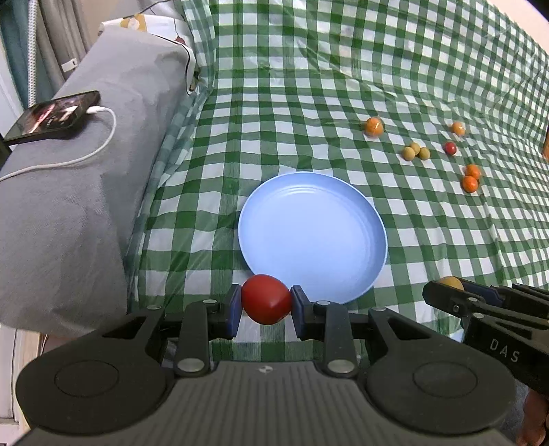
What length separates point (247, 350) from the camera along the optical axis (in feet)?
0.868

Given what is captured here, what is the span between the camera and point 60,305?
0.526ft

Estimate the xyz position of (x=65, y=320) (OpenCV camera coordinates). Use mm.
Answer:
(-181, 83, 164)

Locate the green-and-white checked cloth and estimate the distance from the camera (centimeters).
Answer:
(308, 85), 51.6 centimeters

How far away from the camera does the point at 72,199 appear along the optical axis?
0.193 meters

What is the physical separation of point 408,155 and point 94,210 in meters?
0.507

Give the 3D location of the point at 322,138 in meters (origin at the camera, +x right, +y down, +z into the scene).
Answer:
(0.101, -0.163, 0.438)

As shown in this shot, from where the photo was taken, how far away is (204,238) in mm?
316

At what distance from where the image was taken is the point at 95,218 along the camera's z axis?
21.6 centimetres

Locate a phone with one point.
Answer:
[51, 116]

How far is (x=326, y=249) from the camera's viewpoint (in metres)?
0.322

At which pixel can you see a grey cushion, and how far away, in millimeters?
(85,171), 208 millimeters

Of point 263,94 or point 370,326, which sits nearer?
point 370,326

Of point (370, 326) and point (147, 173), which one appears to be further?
point (147, 173)

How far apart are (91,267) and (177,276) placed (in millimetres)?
109

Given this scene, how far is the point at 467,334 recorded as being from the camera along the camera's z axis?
9.7cm

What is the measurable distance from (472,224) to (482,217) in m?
0.044

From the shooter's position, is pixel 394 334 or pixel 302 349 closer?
pixel 394 334

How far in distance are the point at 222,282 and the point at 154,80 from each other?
1.054 feet

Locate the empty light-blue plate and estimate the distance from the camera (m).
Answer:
(308,205), 0.353 m

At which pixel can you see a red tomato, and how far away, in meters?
(266, 297), 0.132 meters

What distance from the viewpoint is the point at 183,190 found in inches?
13.70
